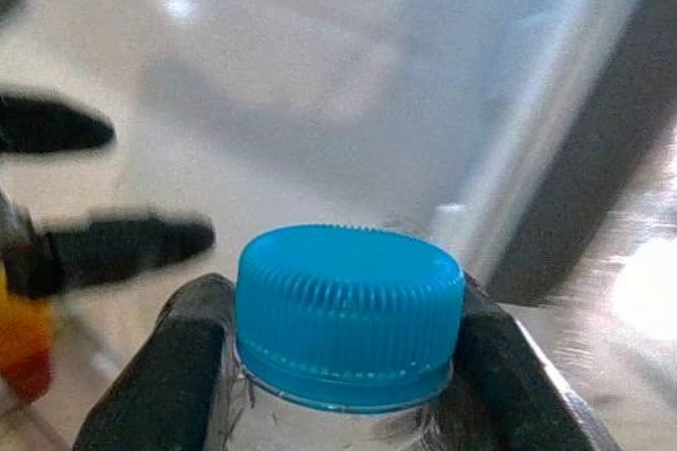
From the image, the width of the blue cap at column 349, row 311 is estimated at 0.029 meters.
